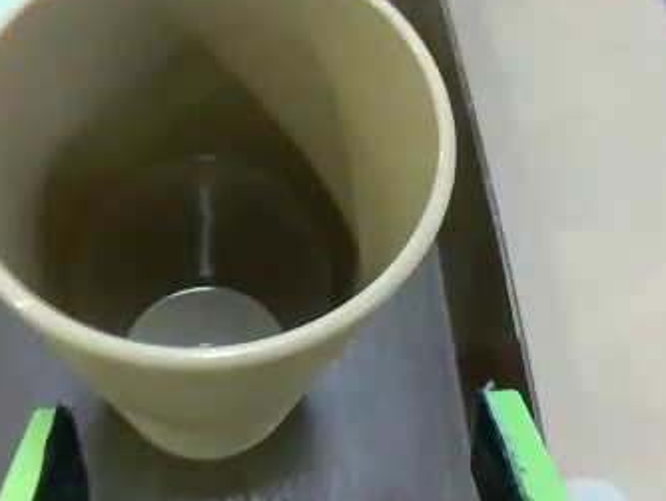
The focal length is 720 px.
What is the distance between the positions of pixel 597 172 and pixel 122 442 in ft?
0.80

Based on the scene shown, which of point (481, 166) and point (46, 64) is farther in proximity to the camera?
point (481, 166)

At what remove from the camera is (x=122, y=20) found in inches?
5.67

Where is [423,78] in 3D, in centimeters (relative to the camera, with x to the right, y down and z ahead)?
(1.6, -3.1, 12.7)

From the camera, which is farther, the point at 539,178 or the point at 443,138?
the point at 539,178

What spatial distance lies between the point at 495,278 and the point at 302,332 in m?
0.18

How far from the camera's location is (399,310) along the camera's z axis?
0.28 metres

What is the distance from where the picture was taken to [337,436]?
0.26m

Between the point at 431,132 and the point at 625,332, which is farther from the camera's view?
the point at 625,332

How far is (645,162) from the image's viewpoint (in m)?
0.34

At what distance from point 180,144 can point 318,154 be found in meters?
0.04

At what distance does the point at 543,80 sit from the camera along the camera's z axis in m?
0.35

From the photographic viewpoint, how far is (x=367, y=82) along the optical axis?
0.485 ft

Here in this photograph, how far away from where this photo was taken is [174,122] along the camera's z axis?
0.613 ft

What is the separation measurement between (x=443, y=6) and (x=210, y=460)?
8.93 inches

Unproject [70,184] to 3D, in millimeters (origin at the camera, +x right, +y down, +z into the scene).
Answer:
(-65, -16, 172)

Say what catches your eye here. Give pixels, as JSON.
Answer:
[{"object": "tan cup", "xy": [196, 180]}]

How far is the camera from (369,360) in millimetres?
273
